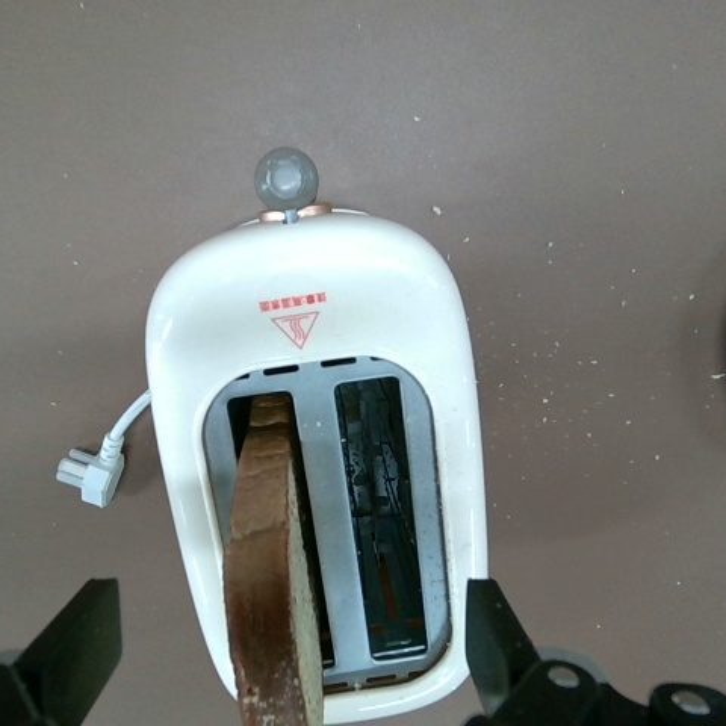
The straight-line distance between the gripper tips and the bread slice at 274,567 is 0.5 inches.
